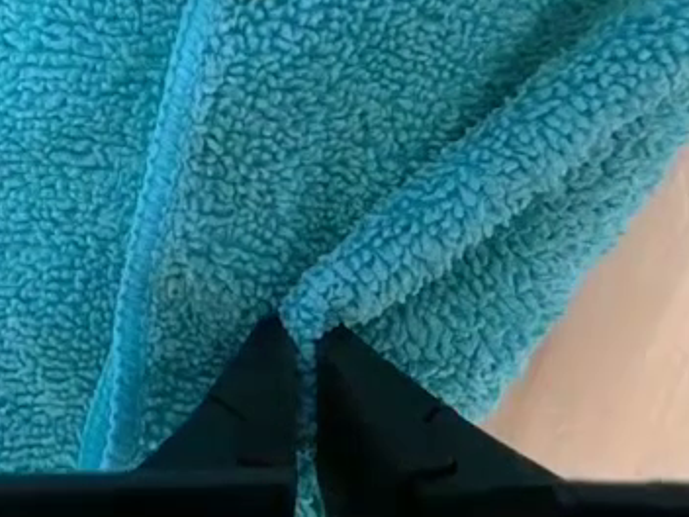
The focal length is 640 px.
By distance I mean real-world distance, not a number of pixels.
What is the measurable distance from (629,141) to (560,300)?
27 millimetres

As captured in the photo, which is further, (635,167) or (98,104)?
(635,167)

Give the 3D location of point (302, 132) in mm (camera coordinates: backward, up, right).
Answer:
(-97, 19, -7)

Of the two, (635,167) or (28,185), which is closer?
(28,185)

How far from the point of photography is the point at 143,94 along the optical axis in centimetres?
9.2

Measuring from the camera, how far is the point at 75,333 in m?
0.097

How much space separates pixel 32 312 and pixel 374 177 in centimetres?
5.9

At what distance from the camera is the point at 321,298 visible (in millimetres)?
98

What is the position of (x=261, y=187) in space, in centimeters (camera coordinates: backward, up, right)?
(-9.7, 1.1, -1.3)

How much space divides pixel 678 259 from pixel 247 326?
76mm

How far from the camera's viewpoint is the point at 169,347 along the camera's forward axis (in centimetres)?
9.9

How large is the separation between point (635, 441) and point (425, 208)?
64 mm

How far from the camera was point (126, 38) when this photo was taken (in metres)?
0.089

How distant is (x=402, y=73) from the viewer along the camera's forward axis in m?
0.100

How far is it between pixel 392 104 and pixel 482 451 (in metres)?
0.056

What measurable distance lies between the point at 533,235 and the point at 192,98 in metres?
0.059

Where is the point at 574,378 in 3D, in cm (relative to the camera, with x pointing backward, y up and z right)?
(-12.2, -2.2, 4.1)

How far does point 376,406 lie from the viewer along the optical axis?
74 mm

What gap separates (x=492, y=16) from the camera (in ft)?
0.332

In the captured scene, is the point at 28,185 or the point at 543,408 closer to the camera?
the point at 28,185

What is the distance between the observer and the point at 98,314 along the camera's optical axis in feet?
0.321
